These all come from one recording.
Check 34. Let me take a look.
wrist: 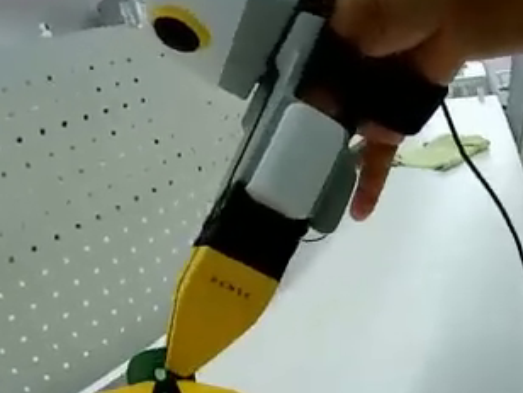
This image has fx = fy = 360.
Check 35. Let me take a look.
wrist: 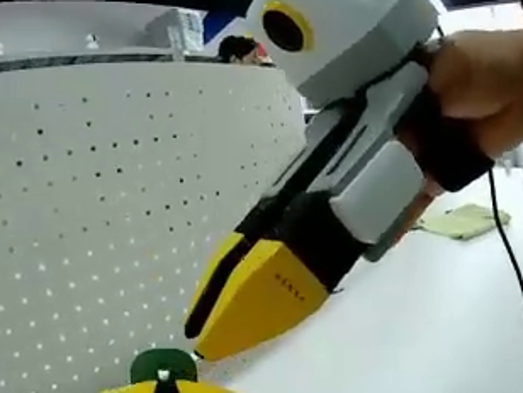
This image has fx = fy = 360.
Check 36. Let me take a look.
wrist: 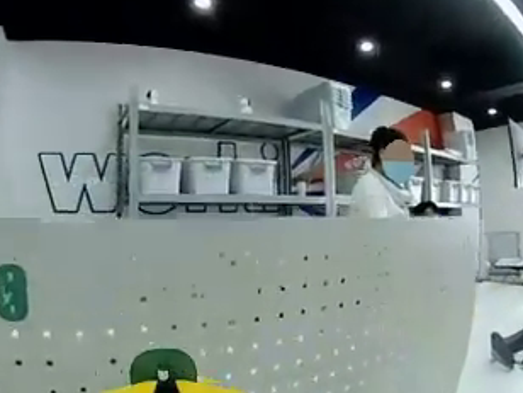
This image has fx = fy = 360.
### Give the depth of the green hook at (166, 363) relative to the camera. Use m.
about 0.118m

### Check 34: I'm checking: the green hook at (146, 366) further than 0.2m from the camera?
no

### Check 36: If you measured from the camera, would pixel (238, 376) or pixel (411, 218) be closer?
pixel (238, 376)

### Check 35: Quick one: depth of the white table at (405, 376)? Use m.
about 0.345m

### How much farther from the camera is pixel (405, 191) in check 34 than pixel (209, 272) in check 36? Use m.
0.399m

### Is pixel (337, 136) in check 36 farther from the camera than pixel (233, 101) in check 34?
yes

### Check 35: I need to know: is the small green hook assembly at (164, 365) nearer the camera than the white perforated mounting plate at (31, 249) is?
yes

